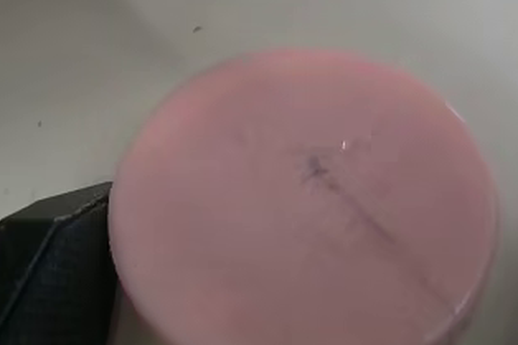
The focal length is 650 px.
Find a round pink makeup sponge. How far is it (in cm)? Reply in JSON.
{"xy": [304, 210], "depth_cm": 8.7}
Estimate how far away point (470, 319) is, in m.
0.089
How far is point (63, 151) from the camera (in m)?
0.114
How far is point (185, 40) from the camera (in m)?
0.132
